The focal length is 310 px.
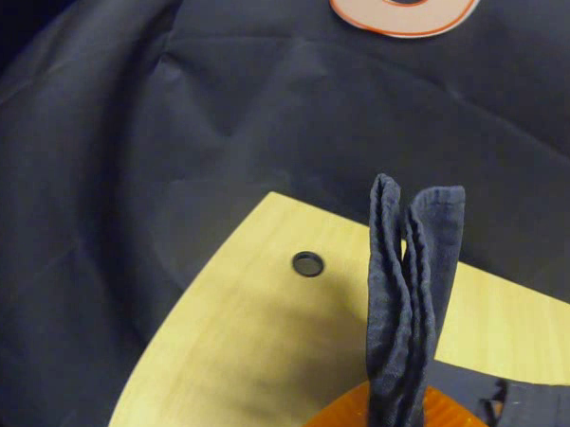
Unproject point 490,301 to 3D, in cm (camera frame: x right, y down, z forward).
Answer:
(38.4, 18.8, 45.4)

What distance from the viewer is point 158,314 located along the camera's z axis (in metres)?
0.859

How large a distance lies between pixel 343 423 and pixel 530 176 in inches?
19.36

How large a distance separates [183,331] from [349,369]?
227 millimetres

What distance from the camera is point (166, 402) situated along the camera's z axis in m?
0.279

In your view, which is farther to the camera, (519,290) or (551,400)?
(519,290)

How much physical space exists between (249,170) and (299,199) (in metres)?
0.131

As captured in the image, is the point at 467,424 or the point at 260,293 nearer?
the point at 467,424

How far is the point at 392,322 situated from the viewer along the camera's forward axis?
11.9 centimetres

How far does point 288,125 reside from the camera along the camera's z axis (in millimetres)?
564

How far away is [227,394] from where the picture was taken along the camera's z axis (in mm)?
300

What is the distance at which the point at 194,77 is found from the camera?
558mm

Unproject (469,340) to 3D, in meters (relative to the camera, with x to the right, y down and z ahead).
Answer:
(0.292, 0.237, 0.386)

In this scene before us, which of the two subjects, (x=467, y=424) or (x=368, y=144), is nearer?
(x=467, y=424)

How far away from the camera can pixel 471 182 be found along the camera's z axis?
43.4 centimetres

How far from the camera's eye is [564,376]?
299mm

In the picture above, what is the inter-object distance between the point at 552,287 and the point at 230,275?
661mm

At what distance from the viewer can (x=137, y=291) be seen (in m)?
0.762

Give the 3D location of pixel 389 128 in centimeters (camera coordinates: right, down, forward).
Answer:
(16.0, -16.5, 46.5)

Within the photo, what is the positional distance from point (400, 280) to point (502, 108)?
15.99 inches

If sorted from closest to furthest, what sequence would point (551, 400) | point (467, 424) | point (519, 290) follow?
point (467, 424) < point (551, 400) < point (519, 290)

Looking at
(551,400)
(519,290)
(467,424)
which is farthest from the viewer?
(519,290)

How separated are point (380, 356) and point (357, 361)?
0.281 metres
